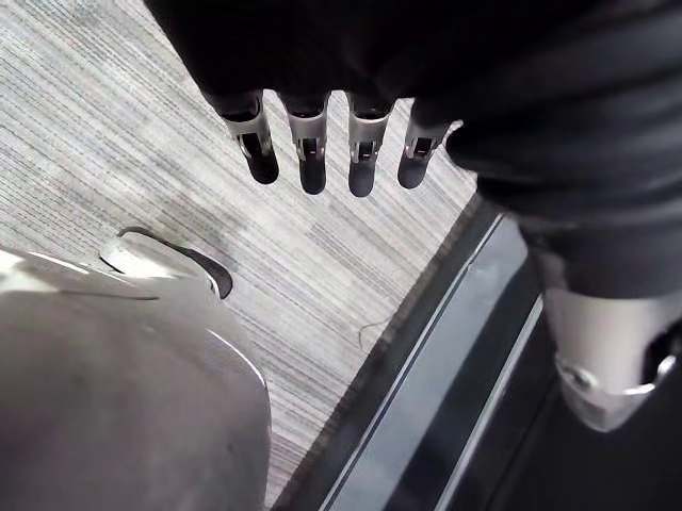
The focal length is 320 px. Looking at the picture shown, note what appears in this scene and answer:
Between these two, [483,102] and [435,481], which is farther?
[435,481]

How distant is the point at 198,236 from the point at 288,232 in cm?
14.5

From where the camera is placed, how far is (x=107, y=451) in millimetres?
94

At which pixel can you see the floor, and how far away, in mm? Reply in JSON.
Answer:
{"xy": [128, 128], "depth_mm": 489}

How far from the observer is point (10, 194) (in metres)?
0.444

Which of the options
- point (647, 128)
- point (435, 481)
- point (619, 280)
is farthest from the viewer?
point (435, 481)

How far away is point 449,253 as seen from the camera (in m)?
0.690

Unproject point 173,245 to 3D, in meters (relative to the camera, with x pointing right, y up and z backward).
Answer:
(-0.282, 0.032, -0.516)

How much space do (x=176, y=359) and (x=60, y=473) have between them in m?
0.068

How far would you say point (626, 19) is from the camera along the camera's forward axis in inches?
1.72

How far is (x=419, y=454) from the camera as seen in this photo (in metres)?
0.543

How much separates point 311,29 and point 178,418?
133 millimetres

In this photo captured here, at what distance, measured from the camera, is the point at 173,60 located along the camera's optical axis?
1.658ft

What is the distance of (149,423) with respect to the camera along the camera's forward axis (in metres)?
0.111

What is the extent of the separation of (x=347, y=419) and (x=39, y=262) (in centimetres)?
55.3

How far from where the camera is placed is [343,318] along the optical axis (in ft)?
2.044

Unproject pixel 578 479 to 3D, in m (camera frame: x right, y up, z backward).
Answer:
(0.384, -0.363, -0.546)

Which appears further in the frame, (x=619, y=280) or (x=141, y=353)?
(x=141, y=353)
